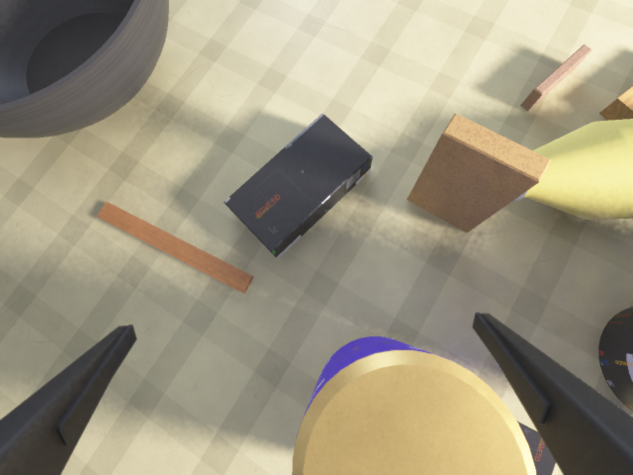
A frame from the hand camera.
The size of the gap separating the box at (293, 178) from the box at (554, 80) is 11.9 centimeters.
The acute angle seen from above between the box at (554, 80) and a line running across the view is 41°.
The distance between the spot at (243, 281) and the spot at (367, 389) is 13.6 centimeters.
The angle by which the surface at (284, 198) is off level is 0°.
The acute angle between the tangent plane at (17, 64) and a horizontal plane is 36°.
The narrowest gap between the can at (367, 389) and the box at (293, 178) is 7.1 centimeters.
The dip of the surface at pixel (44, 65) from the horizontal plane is 0°.
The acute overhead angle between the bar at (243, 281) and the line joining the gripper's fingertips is 29°.
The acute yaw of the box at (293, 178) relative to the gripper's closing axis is 42°.
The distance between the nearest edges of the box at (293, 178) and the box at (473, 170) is 3.2 centimeters.
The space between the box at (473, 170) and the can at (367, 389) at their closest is 8.4 centimeters.
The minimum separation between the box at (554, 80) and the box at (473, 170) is 9.1 centimeters.
